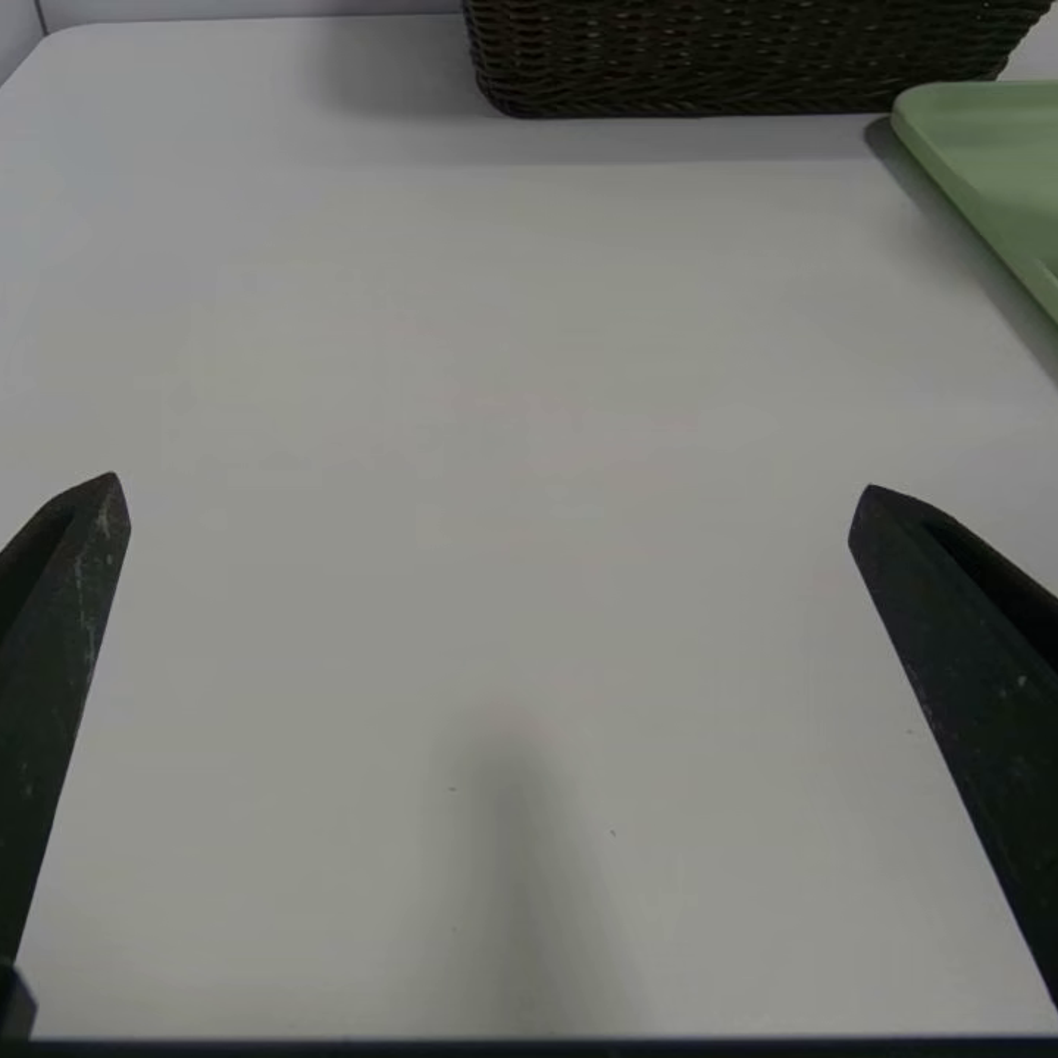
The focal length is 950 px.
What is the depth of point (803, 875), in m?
0.181
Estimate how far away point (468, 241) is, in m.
0.361
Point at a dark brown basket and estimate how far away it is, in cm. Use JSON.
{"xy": [575, 56], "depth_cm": 41.3}
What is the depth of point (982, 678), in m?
0.094
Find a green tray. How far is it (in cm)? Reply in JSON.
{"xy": [1033, 149], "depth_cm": 40.1}
